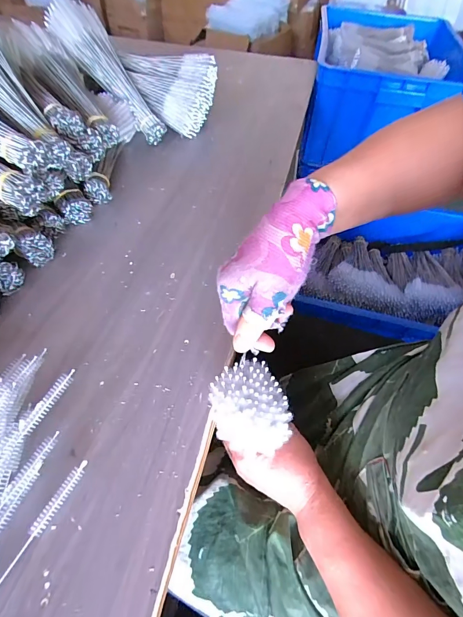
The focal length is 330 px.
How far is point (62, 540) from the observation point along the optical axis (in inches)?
9.44

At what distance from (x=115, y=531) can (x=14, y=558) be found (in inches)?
2.67

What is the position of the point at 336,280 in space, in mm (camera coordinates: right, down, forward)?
(251, -66, 787)

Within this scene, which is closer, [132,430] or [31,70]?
[132,430]

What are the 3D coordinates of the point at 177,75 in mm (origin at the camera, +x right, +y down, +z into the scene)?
(-99, -423, 614)

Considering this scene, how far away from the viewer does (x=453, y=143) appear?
27.3 centimetres

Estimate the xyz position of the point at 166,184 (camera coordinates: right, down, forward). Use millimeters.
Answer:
(-102, -195, 529)

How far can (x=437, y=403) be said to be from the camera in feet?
0.722

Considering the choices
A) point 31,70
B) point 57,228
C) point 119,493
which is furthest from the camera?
point 31,70

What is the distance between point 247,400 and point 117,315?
0.586ft

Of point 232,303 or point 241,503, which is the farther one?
point 241,503

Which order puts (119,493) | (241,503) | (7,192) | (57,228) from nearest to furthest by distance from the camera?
(119,493) → (241,503) → (7,192) → (57,228)

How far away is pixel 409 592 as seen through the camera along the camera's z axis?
0.765ft

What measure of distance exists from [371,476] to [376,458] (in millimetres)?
17

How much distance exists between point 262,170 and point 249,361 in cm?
40.3

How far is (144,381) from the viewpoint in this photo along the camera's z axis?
32.2 cm

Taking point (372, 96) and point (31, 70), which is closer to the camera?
point (31, 70)

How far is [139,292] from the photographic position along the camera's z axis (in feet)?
1.287

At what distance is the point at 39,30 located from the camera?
530mm

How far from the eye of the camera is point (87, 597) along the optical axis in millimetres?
219

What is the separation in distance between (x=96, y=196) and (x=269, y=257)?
35.0 cm

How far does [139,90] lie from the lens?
0.602 m

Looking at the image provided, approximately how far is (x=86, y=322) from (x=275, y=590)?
0.315m
